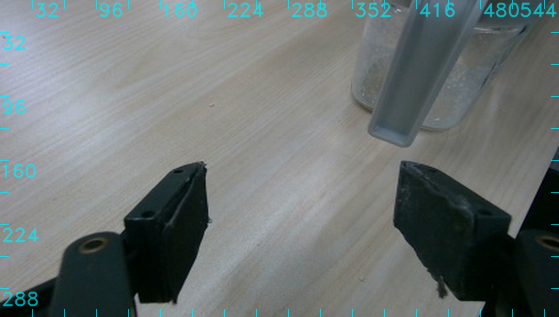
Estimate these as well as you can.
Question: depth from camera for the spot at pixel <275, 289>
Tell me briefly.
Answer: The spot at pixel <275, 289> sits 12.6 centimeters from the camera.

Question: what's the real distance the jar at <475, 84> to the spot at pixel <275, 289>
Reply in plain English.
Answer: Straight-line distance, the jar at <475, 84> to the spot at pixel <275, 289>: 14.3 centimeters.

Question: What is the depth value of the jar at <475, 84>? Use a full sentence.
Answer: The z-distance from the camera to the jar at <475, 84> is 14.8 centimeters.

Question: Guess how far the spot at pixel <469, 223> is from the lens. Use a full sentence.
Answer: From the lens, the spot at pixel <469, 223> is about 6.5 centimeters away.

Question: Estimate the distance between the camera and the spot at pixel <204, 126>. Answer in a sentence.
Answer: The distance between the camera and the spot at pixel <204, 126> comes out to 18.2 centimeters.

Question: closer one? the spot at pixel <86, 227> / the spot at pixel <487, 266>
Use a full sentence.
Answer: Comparing the spot at pixel <86, 227> with the spot at pixel <487, 266>, the nearer to the camera is the spot at pixel <487, 266>.

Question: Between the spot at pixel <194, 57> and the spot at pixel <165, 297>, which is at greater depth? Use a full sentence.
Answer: From the camera's viewpoint, the farther of the spot at pixel <194, 57> and the spot at pixel <165, 297> is the spot at pixel <194, 57>.

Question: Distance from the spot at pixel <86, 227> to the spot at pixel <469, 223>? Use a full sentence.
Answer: The actual distance between the spot at pixel <469, 223> and the spot at pixel <86, 227> is close to 16.2 centimeters.

